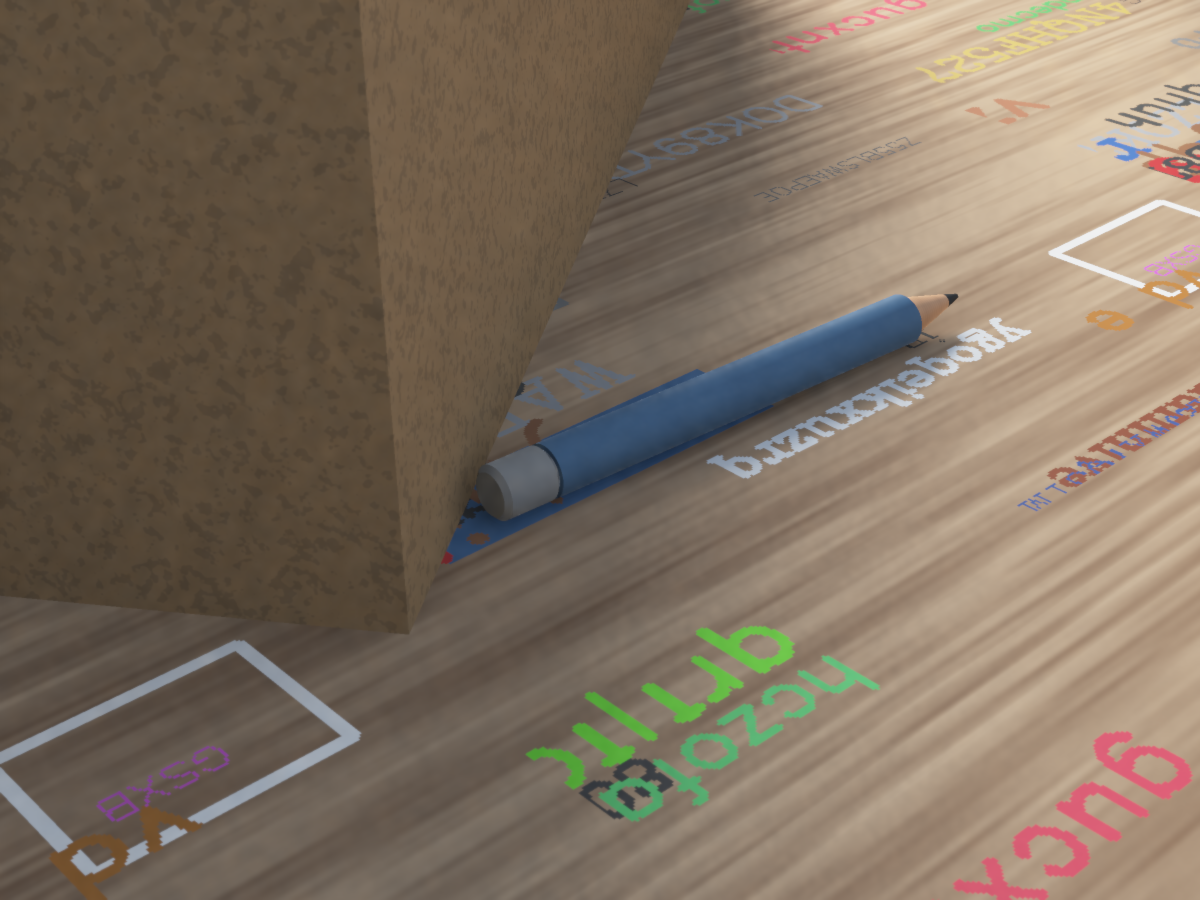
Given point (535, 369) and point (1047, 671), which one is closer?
point (1047, 671)

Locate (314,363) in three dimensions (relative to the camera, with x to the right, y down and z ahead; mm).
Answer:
(-40, -12, 261)

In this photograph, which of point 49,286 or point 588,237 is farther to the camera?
point 588,237

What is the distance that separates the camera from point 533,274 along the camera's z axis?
356 millimetres

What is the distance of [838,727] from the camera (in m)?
0.26

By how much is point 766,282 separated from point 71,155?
174 millimetres

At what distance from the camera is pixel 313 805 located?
250 millimetres

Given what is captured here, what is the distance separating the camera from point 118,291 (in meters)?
0.26

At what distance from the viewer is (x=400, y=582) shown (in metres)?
0.28

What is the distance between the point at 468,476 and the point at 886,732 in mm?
89

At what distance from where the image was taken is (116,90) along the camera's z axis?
0.805 ft

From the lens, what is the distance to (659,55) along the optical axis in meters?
0.50

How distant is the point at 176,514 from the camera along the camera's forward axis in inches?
10.99

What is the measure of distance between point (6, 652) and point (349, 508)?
0.06 metres

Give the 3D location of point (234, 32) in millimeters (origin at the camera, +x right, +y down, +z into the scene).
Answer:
(-47, -54, 238)

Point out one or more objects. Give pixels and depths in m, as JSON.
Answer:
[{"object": "pen", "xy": [700, 405], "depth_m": 0.327}]

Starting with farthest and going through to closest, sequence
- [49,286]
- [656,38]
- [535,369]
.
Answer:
[656,38] > [535,369] > [49,286]

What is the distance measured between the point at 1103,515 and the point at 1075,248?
109 mm
